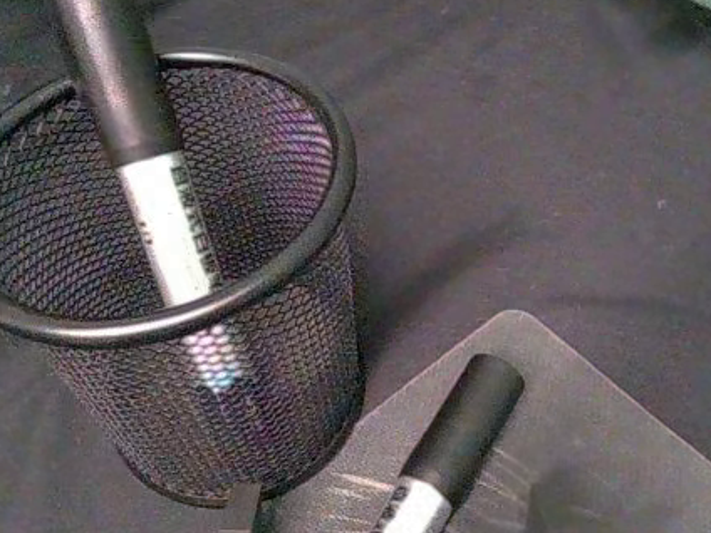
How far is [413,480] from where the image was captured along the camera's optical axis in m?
0.177

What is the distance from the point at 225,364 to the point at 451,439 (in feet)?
0.257

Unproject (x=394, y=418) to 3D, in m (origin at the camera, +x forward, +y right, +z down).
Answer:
(0.206, 0.012, 0.048)

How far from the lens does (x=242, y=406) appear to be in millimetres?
149

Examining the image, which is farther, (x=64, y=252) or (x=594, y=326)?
(x=594, y=326)

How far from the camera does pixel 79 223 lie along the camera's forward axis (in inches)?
6.94

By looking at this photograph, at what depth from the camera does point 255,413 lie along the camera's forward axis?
154mm

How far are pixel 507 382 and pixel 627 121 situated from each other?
15.5 cm

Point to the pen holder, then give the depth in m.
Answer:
[252, 394], 0.148 m

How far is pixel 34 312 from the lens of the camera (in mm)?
120

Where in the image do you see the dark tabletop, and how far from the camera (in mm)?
(587, 146), 280 mm

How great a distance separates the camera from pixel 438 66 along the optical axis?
1.041 feet

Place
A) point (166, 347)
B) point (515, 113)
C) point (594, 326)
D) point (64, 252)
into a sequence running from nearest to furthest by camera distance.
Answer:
point (166, 347) < point (64, 252) < point (594, 326) < point (515, 113)

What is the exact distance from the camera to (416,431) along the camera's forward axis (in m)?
0.203

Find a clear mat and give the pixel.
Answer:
(654, 446)

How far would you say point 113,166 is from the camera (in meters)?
0.158

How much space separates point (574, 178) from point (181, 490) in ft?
0.624

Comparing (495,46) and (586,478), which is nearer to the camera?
(586,478)

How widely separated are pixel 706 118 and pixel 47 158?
0.265 meters

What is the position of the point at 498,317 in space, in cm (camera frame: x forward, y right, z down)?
(22.9, 5.0, 1.8)

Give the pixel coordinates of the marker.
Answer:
[425,488]
